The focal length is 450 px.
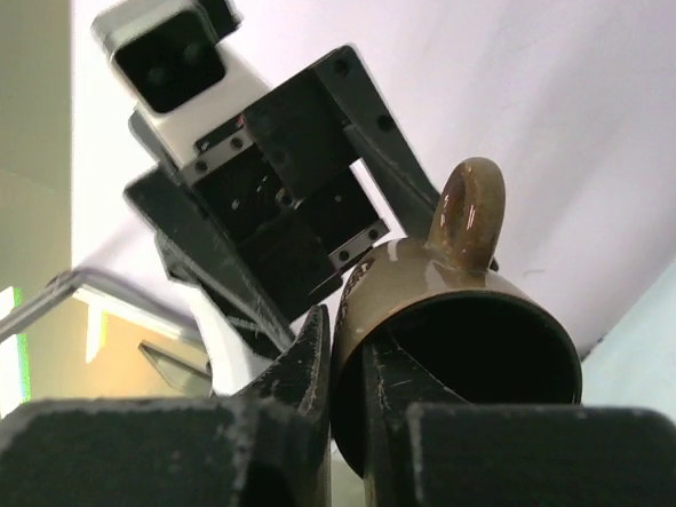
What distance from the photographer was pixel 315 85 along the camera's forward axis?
0.213 metres

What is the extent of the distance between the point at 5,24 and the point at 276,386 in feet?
2.664

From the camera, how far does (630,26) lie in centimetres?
52.2

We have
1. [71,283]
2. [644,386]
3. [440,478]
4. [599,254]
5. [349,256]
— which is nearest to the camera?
[440,478]

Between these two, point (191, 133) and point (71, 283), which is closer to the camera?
point (191, 133)

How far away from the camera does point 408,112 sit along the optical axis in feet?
2.091

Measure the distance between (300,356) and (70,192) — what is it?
2.720 feet

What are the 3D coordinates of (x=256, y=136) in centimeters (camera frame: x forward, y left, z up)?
(21.2, 3.9, 5.5)

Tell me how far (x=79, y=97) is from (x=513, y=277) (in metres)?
0.727

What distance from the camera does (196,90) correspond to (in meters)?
0.214

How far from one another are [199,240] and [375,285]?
0.089 m

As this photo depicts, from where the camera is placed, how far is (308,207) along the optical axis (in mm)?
233

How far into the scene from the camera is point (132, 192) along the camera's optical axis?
19.0cm

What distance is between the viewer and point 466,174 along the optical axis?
4.58 inches

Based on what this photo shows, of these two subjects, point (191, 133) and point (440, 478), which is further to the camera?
point (191, 133)

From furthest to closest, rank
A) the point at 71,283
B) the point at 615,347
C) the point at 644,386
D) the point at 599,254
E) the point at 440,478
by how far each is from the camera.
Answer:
the point at 71,283 > the point at 599,254 > the point at 615,347 > the point at 644,386 > the point at 440,478

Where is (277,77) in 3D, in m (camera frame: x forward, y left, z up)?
(0.652, 0.089, 0.256)

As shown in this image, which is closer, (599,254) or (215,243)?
(215,243)

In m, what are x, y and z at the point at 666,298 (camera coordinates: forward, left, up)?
(0.558, -0.421, -0.057)

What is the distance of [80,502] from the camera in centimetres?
3.0

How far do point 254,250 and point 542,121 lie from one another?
20.52 inches

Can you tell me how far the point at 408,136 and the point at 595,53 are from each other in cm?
25.4

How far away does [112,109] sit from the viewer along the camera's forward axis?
0.676 metres
